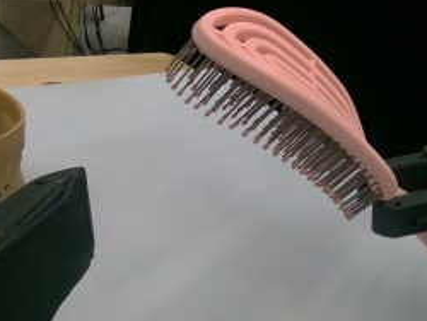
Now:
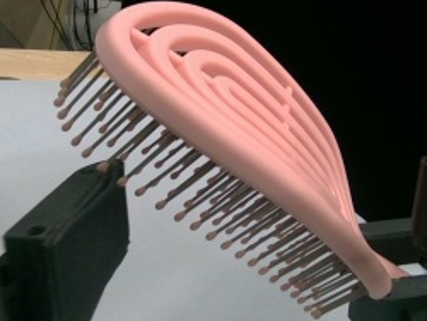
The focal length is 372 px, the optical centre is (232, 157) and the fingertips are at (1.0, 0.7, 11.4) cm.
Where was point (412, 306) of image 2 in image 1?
[419, 213]
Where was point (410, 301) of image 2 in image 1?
[418, 207]
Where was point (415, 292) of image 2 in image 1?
[422, 200]
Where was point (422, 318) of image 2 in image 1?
out of view
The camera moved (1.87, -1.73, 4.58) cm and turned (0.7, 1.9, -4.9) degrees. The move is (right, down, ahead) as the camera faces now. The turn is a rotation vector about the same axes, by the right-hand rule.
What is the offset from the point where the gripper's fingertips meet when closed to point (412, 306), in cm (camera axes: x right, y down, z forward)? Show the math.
Match in image 1: (419, 213)
Lens distortion: small
Corrected for the turn = (419, 213) rotated by (-0.7, -1.9, 4.9) degrees = (399, 232)
Shift in y = 232 − 306 = -74 px
Pixels from centre = 232 − 157 = 75 px
Depth = (focal length × move down − pixels from centre × move ahead) ÷ shift = (372 × (-1.73) − 75 × 4.58) ÷ (-74) = (-643.56 − 343.5) ÷ (-74) = -987.06 ÷ (-74) = 13.3 cm
Right of the camera = (x − centre x) × depth ÷ focal length = (412 − 232) × 13.3 ÷ 372 = 6.4 cm
Down from the camera = (y − centre y) × depth ÷ focal length = (306 − 157) × 13.3 ÷ 372 = 5.3 cm
From the fingertips = (right, down, depth) − fingertips = (6.4, 5.3, 13.3) − (1.0, 0.7, 11.4) = (5.4, 4.6, 1.9) cm
Is that point where the fingertips would close? no
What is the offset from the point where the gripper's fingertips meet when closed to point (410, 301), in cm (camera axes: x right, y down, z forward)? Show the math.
Match in image 1: (418, 207)
Lens distortion: small
Corrected for the turn = (418, 207) rotated by (-0.7, -1.9, 4.9) degrees = (398, 226)
Shift in y = 226 − 301 = -75 px
Pixels from centre = 226 − 157 = 69 px
Depth = (focal length × move down − pixels from centre × move ahead) ÷ shift = (372 × (-1.73) − 69 × 4.58) ÷ (-75) = (-643.56 − 316.02) ÷ (-75) = -959.58 ÷ (-75) = 12.8 cm
Right of the camera = (x − centre x) × depth ÷ focal length = (410 − 232) × 12.8 ÷ 372 = 6.1 cm
Down from the camera = (y − centre y) × depth ÷ focal length = (301 − 157) × 12.8 ÷ 372 = 5.0 cm
From the fingertips = (right, down, depth) − fingertips = (6.1, 5.0, 12.8) − (1.0, 0.7, 11.4) = (5.1, 4.3, 1.4) cm
Is that point where the fingertips would close? no
